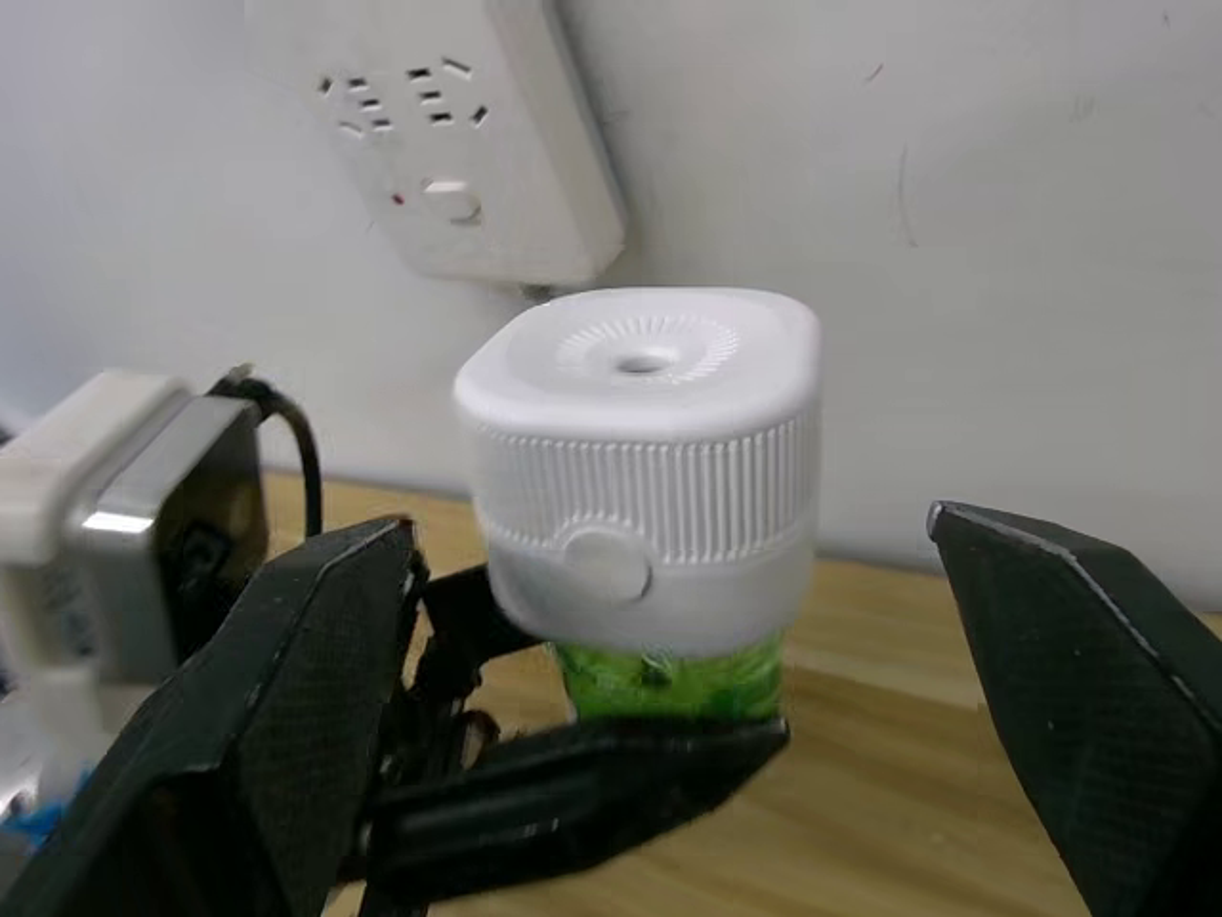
what length is the plugged-in mosquito repellent heater seen at (642, 421)
Answer in cm. Round it. Answer in JSON. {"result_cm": 7}
What's the camera depth reading for the plugged-in mosquito repellent heater seen at (642, 421) (cm)? Round it. Answer in JSON. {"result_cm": 9}
teleop here, will the plugged-in mosquito repellent heater seen at (642, 421) fit between the pads at 8 cm open? Answer in JSON. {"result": true}
